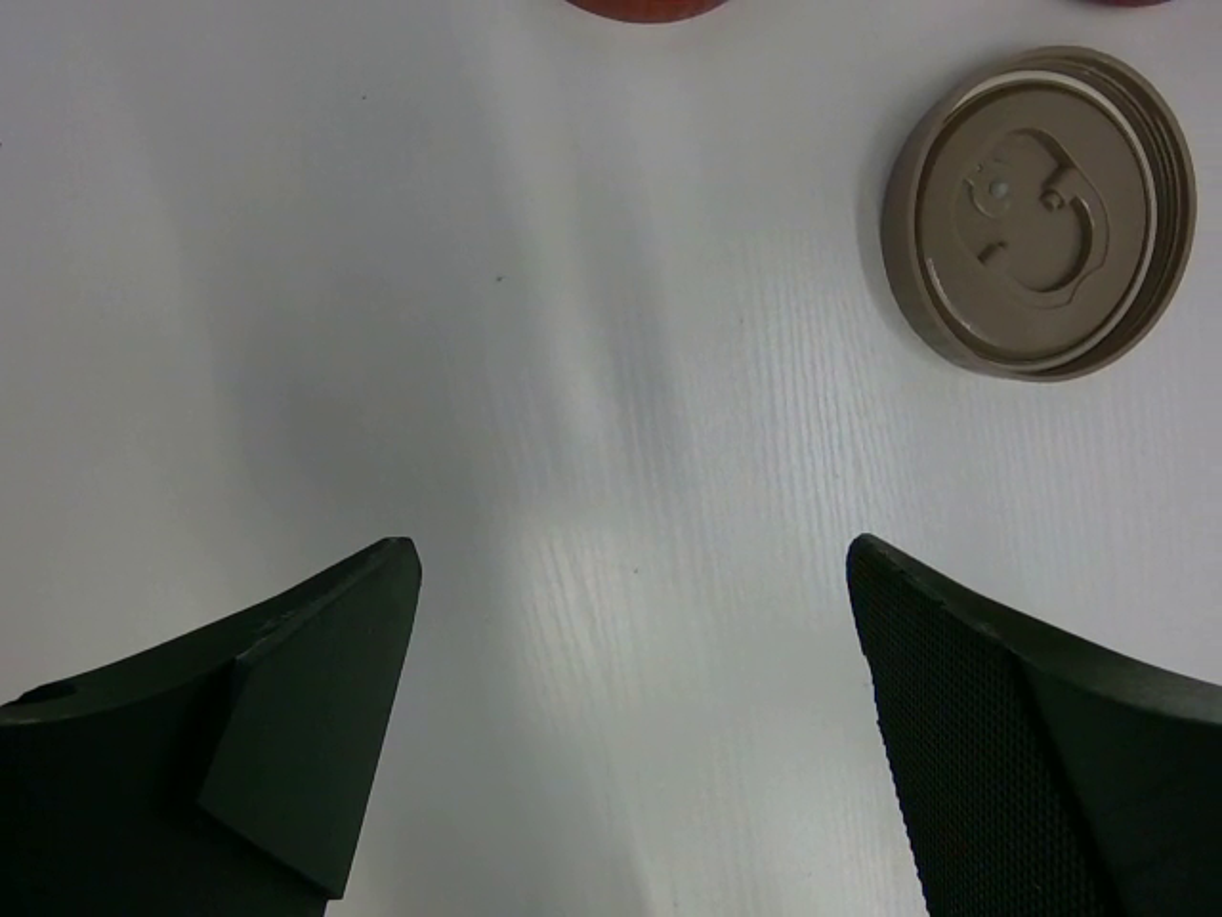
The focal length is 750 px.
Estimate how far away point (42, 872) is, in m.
0.062
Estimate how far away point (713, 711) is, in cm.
28.2
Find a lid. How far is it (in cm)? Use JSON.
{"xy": [1041, 201], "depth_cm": 27.4}
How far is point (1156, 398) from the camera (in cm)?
29.9
